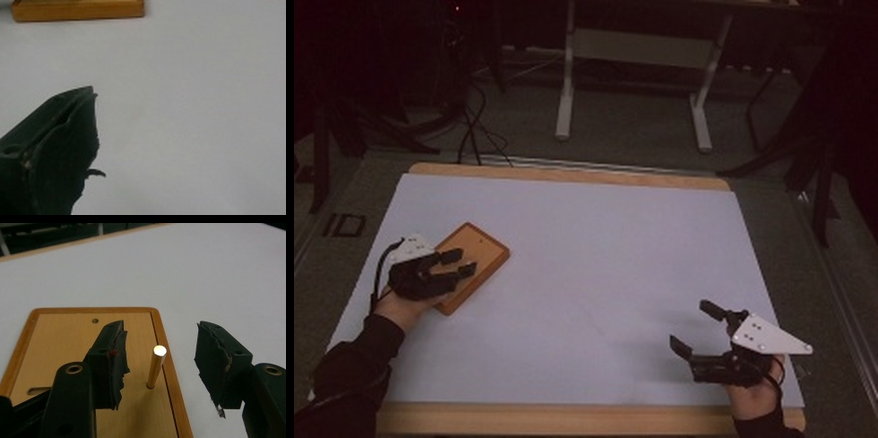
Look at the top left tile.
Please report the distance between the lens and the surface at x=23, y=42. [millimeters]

403mm

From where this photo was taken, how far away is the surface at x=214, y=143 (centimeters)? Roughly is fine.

25cm

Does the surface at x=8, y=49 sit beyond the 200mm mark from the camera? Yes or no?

yes

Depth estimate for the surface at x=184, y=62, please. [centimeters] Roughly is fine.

35cm

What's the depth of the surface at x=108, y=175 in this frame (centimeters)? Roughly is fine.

24cm

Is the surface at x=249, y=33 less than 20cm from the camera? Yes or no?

no

